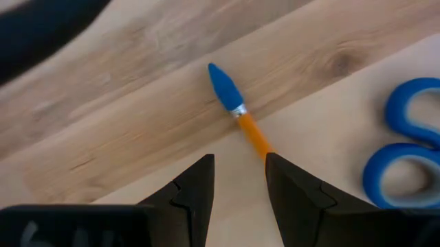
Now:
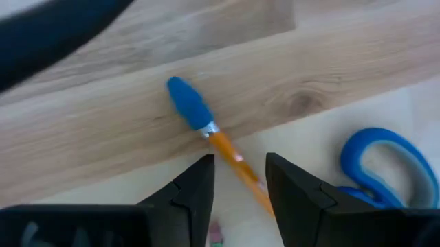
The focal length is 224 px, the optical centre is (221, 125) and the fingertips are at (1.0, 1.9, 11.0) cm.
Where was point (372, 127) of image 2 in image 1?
[414, 79]
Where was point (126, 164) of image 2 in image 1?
[184, 149]
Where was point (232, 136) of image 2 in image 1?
[270, 111]
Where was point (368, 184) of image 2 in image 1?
[421, 136]
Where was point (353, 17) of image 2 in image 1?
out of view
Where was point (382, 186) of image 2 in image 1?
[438, 136]
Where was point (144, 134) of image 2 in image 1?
[198, 118]
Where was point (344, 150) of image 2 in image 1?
[388, 105]
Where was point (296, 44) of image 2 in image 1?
[328, 8]
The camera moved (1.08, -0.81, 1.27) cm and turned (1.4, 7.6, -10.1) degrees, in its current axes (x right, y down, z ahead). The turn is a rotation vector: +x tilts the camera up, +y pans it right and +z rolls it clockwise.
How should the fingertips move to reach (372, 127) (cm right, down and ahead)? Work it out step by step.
Same point in image 1: (414, 79)
Lens distortion: too large to triangulate
Depth by eye ≈ 11.8 cm
Right of the camera = (x - centre x) * depth / focal length = (372 - 221) * 11.8 / 224 = 8.0 cm
Down from the camera = (y - centre y) * depth / focal length = (127 - 125) * 11.8 / 224 = 0.1 cm
Offset = (right, down, depth) - fingertips = (8.0, 0.1, 11.8) - (1.0, 1.9, 11.0) = (7.0, -1.8, 0.8) cm
Is that point where the fingertips would close? no
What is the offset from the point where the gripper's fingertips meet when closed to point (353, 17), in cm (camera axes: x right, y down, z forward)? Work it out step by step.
Same point in image 1: out of view, so can't triangulate
Depth by eye ≈ 11.1 cm
Right of the camera ≈ 6.6 cm
Down from the camera ≈ -5.5 cm
Offset = (right, down, depth) - fingertips = (6.6, -5.5, 11.1) - (1.0, 1.9, 11.0) = (5.6, -7.4, 0.1) cm
Is that point where the fingertips would close? no
